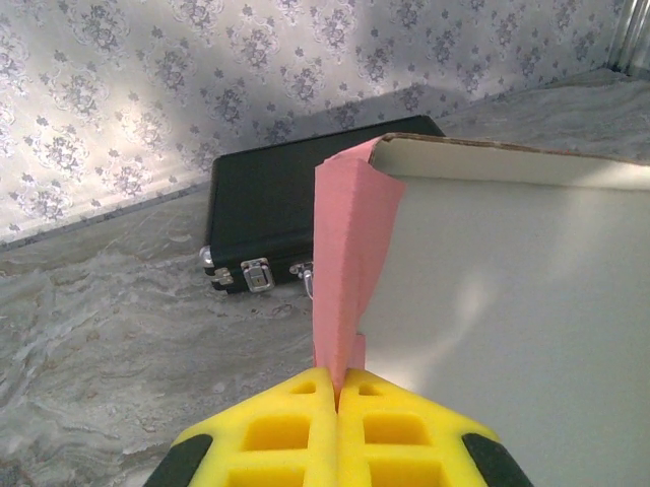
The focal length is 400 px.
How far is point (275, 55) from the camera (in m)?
0.552
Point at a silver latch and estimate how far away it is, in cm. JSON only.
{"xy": [258, 276], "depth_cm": 39.4}
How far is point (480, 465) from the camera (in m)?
0.055
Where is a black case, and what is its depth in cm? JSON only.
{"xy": [258, 248], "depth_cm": 38.5}
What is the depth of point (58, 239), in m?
0.558
